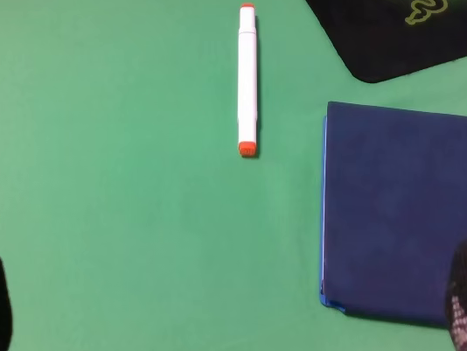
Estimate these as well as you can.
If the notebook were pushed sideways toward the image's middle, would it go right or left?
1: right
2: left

2

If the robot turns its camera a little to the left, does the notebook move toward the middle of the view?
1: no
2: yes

1

